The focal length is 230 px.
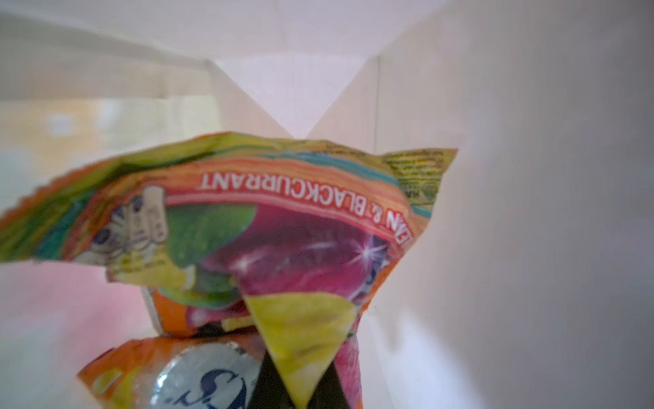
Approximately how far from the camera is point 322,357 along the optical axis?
6.2 cm

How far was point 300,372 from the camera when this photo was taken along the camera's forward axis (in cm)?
6.0

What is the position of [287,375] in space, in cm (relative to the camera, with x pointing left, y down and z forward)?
(0.7, 4.2, 6.0)

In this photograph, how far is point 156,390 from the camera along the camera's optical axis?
0.083 m

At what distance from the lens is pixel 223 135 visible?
74 mm

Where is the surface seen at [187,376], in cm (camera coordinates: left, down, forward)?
(4.7, 5.9, 8.5)

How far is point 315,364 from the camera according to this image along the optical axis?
0.202ft

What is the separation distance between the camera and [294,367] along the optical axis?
0.198 feet

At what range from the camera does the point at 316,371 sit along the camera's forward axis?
61 millimetres

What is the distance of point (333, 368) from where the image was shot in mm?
68

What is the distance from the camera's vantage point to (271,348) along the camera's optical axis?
0.199ft

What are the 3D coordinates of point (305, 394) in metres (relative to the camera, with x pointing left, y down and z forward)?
(0.002, 0.045, 0.058)
